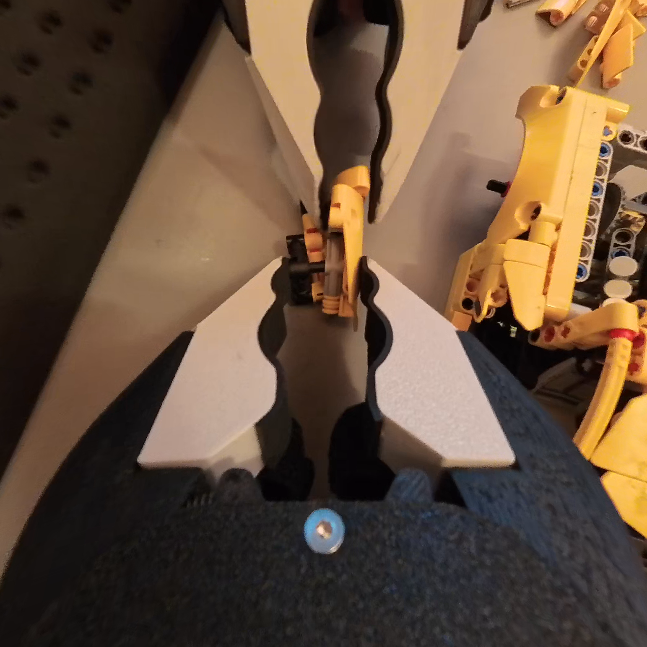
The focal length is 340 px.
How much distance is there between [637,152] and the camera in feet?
0.393

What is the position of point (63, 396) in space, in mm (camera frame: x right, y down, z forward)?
(-112, 31, 151)

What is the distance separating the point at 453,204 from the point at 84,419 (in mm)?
195

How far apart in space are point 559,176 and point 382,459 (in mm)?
114

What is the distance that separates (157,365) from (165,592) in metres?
0.049

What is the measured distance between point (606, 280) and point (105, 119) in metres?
0.216

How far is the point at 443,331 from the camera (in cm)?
9.3

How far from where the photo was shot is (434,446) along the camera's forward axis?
6.6 cm

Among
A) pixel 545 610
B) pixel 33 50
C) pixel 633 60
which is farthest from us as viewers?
pixel 633 60

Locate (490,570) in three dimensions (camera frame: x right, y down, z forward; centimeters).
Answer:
(2.3, 3.3, 4.8)

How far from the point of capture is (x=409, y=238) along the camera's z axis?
0.526ft

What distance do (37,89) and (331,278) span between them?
0.150m

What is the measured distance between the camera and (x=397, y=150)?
0.118 metres

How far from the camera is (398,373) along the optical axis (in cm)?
8.1

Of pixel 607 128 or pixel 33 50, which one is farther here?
pixel 33 50

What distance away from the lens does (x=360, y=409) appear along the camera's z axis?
15.5cm

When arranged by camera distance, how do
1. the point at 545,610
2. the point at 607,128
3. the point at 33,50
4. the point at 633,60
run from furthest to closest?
the point at 633,60, the point at 33,50, the point at 607,128, the point at 545,610

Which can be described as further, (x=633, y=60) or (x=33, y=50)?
(x=633, y=60)

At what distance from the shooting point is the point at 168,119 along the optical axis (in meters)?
0.160

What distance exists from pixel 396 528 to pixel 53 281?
0.525ft

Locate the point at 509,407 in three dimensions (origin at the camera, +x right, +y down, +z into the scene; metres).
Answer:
(0.040, 0.017, 0.073)

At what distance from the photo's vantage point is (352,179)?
0.125 meters
